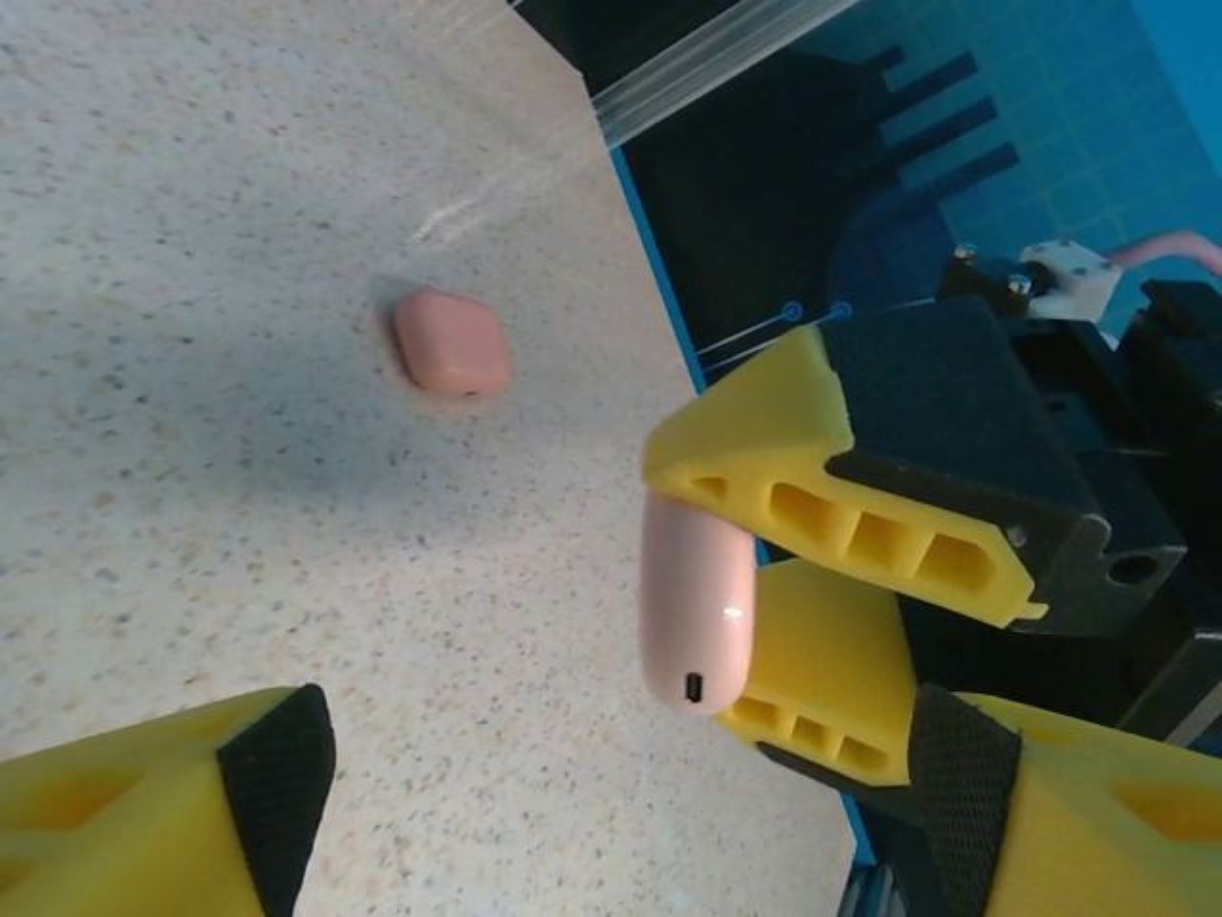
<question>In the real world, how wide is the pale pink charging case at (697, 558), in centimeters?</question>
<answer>1.9 centimeters.</answer>
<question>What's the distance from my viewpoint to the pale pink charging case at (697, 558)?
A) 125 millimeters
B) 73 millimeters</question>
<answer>A</answer>
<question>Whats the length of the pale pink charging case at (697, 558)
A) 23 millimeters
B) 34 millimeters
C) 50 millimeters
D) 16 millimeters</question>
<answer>B</answer>
